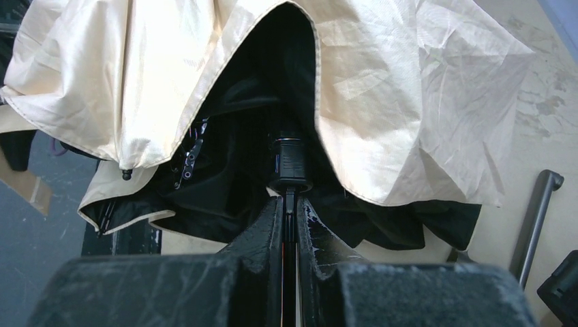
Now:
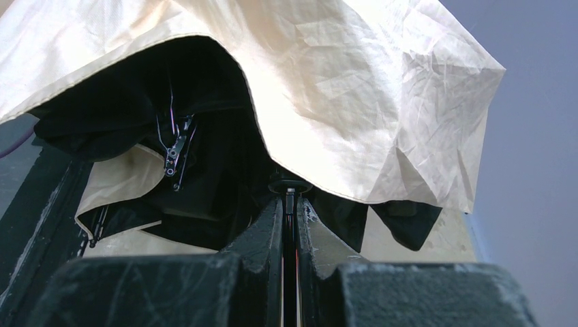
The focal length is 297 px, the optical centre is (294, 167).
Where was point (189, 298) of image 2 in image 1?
on the gripper
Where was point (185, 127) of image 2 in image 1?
moved
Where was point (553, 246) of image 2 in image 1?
out of view
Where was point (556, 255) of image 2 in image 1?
out of view
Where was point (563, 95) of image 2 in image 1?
out of view
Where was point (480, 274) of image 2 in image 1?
on the gripper
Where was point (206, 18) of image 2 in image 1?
out of view
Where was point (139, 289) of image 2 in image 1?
on the gripper
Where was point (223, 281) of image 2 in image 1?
on the gripper
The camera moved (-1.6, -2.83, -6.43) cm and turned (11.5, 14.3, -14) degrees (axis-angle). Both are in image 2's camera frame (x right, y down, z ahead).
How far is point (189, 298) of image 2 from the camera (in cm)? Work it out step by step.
In image 1: it moves with the camera, so can't triangulate
Depth by eye ≈ 3.1 cm
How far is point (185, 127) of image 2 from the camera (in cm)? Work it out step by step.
In image 1: it moved, so can't triangulate
Depth by eye ≈ 13.5 cm
